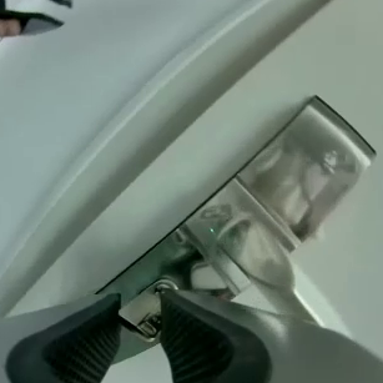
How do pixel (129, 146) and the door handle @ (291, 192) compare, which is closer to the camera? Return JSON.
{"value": "door handle @ (291, 192)"}

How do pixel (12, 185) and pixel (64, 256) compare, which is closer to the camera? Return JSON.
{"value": "pixel (64, 256)"}

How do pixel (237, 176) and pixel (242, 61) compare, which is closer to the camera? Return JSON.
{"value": "pixel (237, 176)"}

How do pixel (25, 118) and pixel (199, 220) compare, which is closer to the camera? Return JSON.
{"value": "pixel (199, 220)"}

